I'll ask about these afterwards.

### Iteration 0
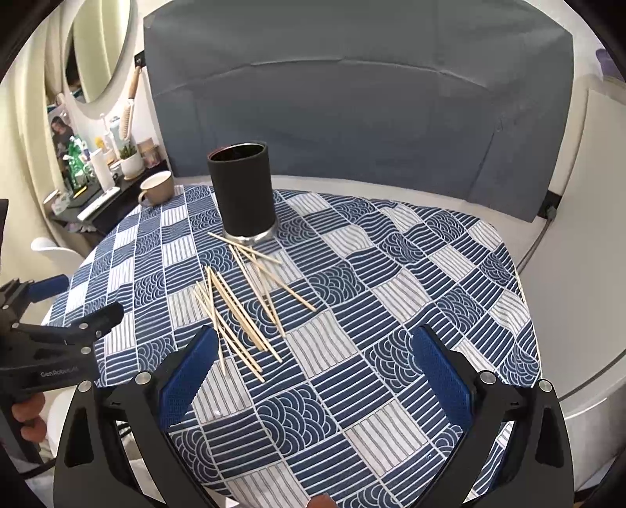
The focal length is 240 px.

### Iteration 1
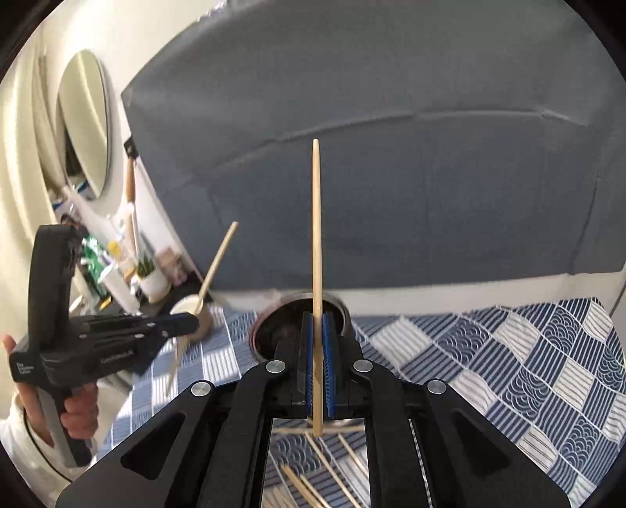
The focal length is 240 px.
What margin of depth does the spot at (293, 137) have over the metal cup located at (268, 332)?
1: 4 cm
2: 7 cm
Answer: 2: 7 cm
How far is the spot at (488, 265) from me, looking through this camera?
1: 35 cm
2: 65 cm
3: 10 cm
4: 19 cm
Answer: 1: 35 cm
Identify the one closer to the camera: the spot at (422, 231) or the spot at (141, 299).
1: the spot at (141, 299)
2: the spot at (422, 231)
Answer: 2: the spot at (422, 231)
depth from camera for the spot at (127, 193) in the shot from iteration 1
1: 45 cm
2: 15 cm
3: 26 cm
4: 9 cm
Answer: 1: 45 cm
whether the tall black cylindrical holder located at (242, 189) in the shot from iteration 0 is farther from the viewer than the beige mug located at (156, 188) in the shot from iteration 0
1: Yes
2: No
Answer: 2: No
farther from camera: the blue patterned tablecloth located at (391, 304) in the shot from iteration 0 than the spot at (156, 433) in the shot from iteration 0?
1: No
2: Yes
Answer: 2: Yes
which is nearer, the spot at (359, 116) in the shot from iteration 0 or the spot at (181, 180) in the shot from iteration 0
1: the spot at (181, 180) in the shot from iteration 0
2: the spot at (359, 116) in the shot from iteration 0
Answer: 2: the spot at (359, 116) in the shot from iteration 0
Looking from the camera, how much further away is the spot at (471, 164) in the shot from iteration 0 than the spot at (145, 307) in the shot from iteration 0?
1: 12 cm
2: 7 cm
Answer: 1: 12 cm
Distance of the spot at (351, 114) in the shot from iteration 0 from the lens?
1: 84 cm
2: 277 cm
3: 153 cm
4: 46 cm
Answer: 4: 46 cm
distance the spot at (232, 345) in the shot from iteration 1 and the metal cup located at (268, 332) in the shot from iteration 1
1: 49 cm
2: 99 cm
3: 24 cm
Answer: 3: 24 cm
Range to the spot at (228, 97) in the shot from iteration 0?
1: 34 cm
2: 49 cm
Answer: 2: 49 cm
